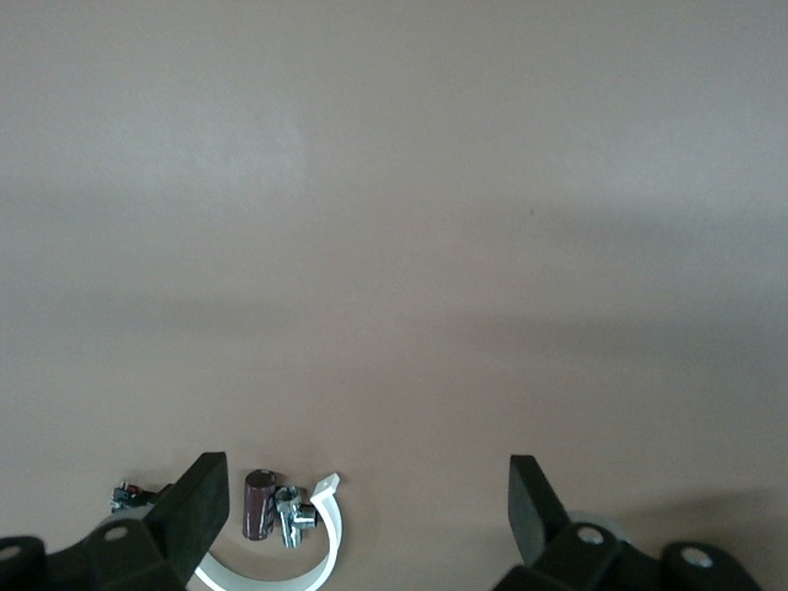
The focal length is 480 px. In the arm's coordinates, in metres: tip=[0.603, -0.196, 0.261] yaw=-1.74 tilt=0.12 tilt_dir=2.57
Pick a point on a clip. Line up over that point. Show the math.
Clip: pixel (336, 532)
Where the gripper would land: (400, 311)
Gap right in the image: about -0.066 m
Gap up in the image: about -0.219 m
Image right, in the arm's axes = (cos(yaw), sin(yaw)) = (cos(-1.74), sin(-1.74)) = (-0.168, -0.986)
Image up, in the arm's axes = (-sin(yaw), cos(yaw)) = (0.986, -0.168)
Move = gap right * image right + gap up * image up = -0.066 * (-0.168, -0.986) + (-0.219) * (0.986, -0.168) = (-0.205, 0.102) m
Target = tip + move = (0.603, -0.196) + (-0.205, 0.102) = (0.398, -0.094) m
Distance to move = sqrt((-0.205)^2 + 0.102^2) = 0.229 m
Lined up before the move (within 0.02 m)? 0.229 >= 0.02, so no
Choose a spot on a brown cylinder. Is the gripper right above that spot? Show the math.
Brown cylinder: pixel (257, 505)
Where the gripper would land: (400, 311)
Gap right in the image: about -0.138 m
Gap up in the image: about -0.184 m
Image right, in the arm's axes = (cos(yaw), sin(yaw)) = (cos(-1.74), sin(-1.74)) = (-0.168, -0.986)
Image up, in the arm's axes = (-sin(yaw), cos(yaw)) = (0.986, -0.168)
Move = gap right * image right + gap up * image up = -0.138 * (-0.168, -0.986) + (-0.184) * (0.986, -0.168) = (-0.158, 0.167) m
Target = tip + move = (0.603, -0.196) + (-0.158, 0.167) = (0.445, -0.029) m
Distance to move = sqrt((-0.158)^2 + 0.167^2) = 0.230 m
Lined up (within 0.02 m)? 0.230 >= 0.02, so no
